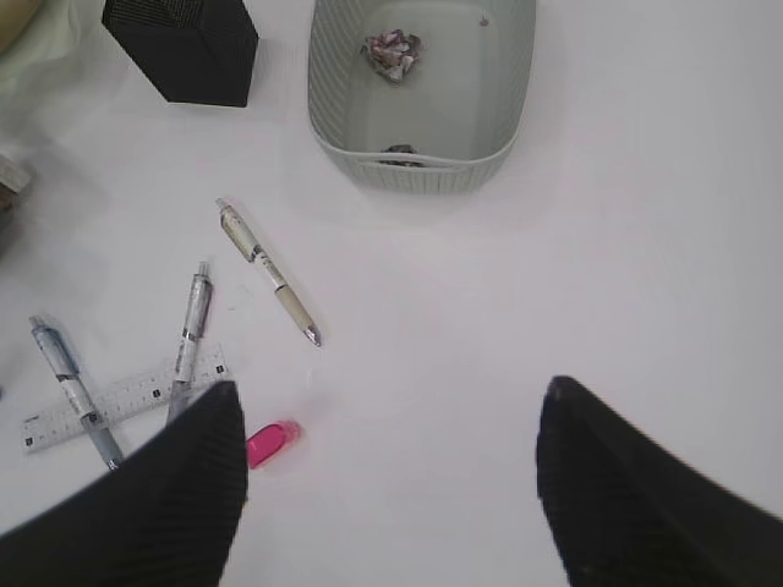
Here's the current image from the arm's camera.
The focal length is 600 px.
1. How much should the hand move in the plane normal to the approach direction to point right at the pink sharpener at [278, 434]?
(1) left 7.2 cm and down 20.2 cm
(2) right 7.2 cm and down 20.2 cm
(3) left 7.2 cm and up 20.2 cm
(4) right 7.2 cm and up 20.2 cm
(1) left 7.2 cm and down 20.2 cm
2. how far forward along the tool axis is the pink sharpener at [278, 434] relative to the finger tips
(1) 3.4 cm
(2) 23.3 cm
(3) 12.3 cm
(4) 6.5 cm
(2) 23.3 cm
